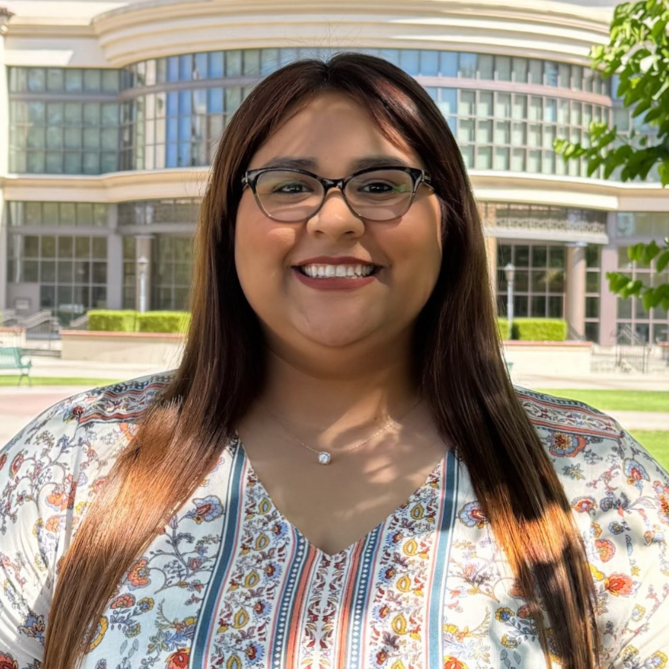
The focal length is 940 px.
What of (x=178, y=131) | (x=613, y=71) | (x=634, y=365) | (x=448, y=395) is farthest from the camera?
(x=178, y=131)

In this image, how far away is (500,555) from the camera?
6.54 ft

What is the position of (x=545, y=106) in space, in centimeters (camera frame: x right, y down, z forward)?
(814, -881, 3625)

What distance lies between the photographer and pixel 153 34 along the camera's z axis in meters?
35.5

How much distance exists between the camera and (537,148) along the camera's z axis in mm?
36062

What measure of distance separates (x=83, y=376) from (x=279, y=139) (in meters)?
21.6

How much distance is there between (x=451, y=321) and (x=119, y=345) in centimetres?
2731

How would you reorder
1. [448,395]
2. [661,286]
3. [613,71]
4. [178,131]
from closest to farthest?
[448,395] < [661,286] < [613,71] < [178,131]

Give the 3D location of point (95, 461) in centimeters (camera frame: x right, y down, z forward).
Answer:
(-55, 29, 215)

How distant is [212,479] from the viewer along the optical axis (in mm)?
2143

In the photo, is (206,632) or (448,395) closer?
(206,632)

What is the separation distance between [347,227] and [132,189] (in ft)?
120

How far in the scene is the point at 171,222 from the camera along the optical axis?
36.9 meters

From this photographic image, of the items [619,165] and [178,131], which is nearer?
[619,165]

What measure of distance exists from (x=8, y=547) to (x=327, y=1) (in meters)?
33.4

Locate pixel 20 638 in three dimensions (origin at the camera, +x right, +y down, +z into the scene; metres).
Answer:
(-0.67, 0.65, 2.02)

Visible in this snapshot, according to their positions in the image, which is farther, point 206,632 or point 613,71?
point 613,71

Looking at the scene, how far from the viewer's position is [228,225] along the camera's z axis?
2.30 meters

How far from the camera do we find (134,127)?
3791 centimetres

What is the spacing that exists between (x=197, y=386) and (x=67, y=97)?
39534 millimetres

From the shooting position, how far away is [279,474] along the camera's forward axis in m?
2.17

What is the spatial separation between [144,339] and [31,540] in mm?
26892

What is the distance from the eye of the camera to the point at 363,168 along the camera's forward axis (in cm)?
206
